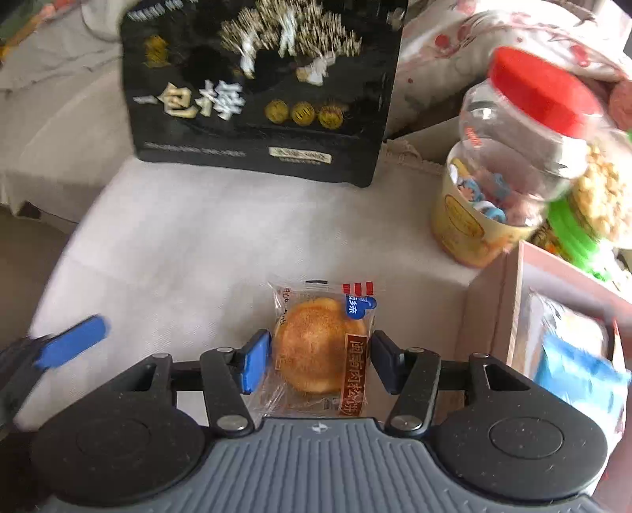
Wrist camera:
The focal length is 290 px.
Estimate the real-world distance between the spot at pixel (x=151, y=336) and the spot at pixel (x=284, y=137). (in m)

0.172 metres

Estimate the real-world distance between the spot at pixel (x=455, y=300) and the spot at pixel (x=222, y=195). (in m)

0.198 metres

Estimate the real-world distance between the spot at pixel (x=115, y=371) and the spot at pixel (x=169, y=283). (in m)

0.078 metres

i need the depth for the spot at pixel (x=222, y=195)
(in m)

0.227 metres

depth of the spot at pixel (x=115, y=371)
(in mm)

161 millimetres

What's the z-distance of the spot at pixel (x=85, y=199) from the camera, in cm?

41.0 centimetres

